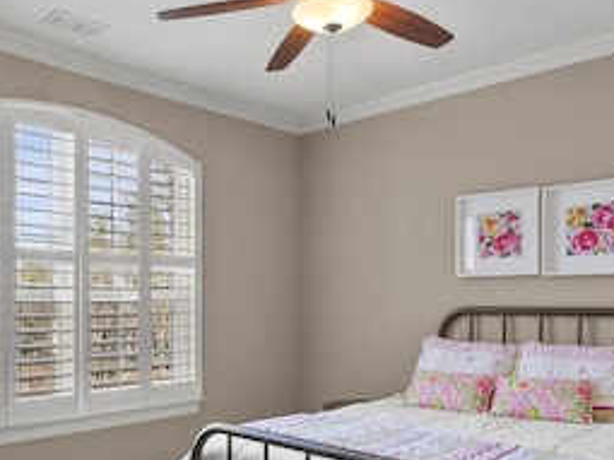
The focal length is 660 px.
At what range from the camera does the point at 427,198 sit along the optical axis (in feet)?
15.2

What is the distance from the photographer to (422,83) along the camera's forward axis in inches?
179

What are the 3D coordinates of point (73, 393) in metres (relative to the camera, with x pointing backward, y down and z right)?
(-3.65, 0.97, -1.38)

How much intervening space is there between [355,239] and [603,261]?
171cm

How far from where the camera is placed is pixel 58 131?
3732 millimetres

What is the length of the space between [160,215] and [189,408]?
1313 mm

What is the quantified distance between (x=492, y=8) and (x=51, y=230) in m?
2.59

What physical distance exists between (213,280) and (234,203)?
0.60 meters

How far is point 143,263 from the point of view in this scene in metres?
4.11

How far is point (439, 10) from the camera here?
3477 millimetres

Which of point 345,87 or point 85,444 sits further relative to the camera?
point 345,87

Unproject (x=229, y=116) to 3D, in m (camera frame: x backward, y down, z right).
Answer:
(-4.80, -0.79, -0.58)

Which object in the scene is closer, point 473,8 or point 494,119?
point 473,8

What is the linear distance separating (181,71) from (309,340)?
7.38 feet

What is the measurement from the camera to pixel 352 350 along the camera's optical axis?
488cm

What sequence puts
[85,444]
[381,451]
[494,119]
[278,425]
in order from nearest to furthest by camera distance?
[381,451], [278,425], [85,444], [494,119]

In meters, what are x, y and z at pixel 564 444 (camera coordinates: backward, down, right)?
(-2.85, 0.94, 1.10)

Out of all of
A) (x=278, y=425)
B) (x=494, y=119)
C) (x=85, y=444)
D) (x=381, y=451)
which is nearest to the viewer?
(x=381, y=451)

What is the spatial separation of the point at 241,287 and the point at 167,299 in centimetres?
69

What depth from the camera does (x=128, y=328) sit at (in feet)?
13.1

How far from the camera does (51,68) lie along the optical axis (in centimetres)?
377

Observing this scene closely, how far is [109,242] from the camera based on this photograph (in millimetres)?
3934
